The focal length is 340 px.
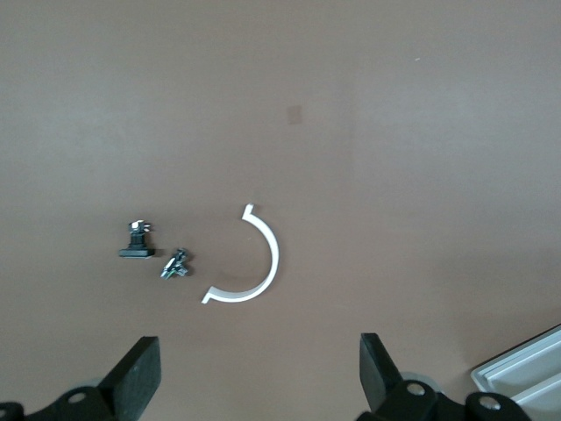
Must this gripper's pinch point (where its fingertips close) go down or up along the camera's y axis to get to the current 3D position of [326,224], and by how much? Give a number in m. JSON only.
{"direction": "up", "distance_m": 0.045}

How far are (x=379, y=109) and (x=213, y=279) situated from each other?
412 mm

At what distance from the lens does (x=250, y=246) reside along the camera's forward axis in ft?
1.99

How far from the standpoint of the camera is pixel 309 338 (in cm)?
63.0

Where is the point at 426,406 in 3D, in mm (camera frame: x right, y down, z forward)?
(41, 55, 96)

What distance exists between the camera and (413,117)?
21.96 inches

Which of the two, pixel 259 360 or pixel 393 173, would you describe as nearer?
pixel 393 173

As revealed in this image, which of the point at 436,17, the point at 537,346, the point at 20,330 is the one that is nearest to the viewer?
the point at 436,17

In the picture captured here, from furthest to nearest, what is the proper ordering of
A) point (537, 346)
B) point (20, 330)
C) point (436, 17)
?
point (20, 330) > point (537, 346) > point (436, 17)

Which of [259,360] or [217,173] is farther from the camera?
[259,360]

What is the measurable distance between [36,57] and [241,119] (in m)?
0.36

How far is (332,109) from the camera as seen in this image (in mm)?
560

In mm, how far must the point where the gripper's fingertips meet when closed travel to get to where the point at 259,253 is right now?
444

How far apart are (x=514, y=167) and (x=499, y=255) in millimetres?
152

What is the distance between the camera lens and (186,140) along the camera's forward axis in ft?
1.90

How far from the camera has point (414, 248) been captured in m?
0.59

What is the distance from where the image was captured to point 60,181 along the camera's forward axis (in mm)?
598

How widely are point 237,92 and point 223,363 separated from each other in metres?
0.49

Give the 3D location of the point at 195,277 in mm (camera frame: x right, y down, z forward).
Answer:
(-161, 115, 619)

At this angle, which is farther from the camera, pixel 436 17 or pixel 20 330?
pixel 20 330

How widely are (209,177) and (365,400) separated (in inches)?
20.15

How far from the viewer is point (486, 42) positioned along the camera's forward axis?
1.751 feet

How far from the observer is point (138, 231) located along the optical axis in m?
0.59

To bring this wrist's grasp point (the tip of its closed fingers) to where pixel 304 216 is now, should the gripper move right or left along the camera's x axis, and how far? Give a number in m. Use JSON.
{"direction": "right", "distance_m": 0.047}

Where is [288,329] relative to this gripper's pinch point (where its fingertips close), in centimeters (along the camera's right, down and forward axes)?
(2.1, 15.1, 46.4)

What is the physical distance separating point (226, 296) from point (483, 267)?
459mm

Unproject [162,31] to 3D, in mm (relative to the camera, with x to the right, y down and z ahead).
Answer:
(-196, -298, 549)
